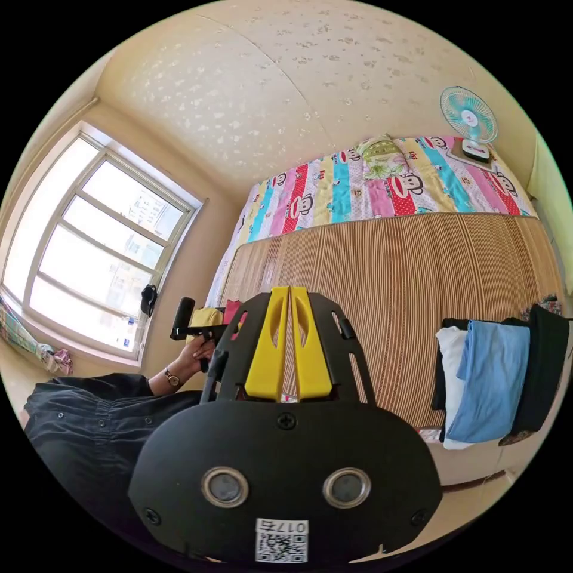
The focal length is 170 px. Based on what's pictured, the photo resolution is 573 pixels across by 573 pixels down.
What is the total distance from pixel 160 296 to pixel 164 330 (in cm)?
39.8

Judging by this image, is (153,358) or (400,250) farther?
(153,358)

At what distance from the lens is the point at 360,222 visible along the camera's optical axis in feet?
2.897

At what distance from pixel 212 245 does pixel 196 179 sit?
95.0 centimetres

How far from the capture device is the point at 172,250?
1841 millimetres

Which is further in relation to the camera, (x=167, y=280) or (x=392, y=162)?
(x=167, y=280)

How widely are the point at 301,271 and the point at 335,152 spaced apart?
1.349 m

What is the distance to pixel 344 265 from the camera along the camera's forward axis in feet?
2.796

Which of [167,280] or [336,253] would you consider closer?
[336,253]

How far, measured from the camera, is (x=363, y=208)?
91.5 centimetres

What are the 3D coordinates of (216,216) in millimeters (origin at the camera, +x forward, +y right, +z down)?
(2104, -926, -1053)

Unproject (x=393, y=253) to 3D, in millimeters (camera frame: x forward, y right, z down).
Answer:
(714, 548, -190)

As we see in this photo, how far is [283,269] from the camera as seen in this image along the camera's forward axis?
3.581 feet

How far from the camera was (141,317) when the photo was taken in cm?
157.4

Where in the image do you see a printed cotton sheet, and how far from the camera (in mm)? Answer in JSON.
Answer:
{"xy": [358, 185], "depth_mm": 993}

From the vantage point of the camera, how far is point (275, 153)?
4.702 ft

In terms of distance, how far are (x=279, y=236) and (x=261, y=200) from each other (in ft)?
2.393

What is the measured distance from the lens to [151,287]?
1.581 m
